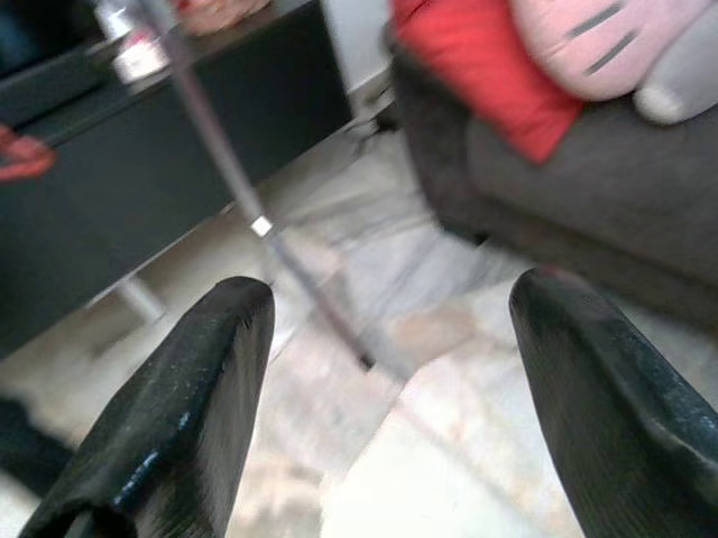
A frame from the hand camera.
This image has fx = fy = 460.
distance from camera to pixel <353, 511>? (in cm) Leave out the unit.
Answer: 75.4
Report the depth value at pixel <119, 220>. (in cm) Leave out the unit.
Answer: 91.5
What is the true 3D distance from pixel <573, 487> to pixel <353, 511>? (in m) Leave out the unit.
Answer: 0.771
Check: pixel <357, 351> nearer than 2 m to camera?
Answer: Yes
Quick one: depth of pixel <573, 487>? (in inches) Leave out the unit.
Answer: 3.0
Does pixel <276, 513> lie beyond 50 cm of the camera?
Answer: Yes
